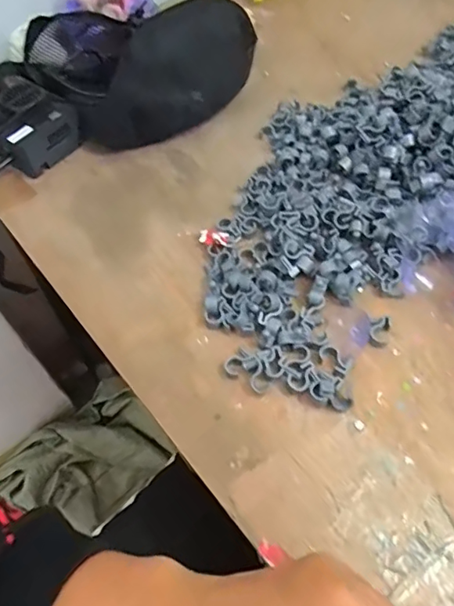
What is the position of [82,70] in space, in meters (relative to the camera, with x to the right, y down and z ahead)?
(-0.160, -0.257, 0.558)

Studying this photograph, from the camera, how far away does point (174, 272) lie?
17.82 inches

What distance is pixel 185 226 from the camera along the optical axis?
484mm

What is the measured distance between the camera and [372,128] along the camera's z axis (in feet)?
1.584

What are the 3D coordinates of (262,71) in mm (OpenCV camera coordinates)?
(43, -279, 616)

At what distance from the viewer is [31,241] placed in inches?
18.98

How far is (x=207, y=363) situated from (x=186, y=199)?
0.183 metres

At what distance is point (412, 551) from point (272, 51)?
1.851 ft

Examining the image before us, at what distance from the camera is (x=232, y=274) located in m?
0.430

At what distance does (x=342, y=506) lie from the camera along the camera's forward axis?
0.341m

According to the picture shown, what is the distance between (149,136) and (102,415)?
0.635m

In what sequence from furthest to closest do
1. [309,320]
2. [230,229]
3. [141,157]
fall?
[141,157] → [230,229] → [309,320]

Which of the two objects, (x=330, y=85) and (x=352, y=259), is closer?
(x=352, y=259)

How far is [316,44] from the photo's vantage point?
0.656 meters

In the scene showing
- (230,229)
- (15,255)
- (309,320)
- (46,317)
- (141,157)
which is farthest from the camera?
(46,317)

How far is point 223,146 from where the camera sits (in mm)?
545

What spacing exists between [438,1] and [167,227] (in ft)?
1.697

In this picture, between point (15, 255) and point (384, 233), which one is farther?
point (15, 255)

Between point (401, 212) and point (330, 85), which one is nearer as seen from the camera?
point (401, 212)

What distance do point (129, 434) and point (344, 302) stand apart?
28.58 inches

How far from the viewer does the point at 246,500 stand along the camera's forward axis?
345 millimetres

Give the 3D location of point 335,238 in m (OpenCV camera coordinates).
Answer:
(0.092, -0.055, 0.443)

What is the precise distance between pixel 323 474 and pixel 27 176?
1.329 ft
